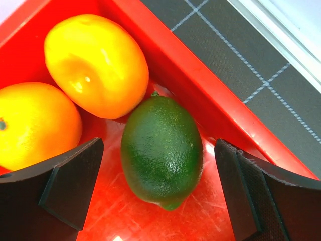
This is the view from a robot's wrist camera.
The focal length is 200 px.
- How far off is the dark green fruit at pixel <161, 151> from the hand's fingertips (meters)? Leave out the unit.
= 0.012
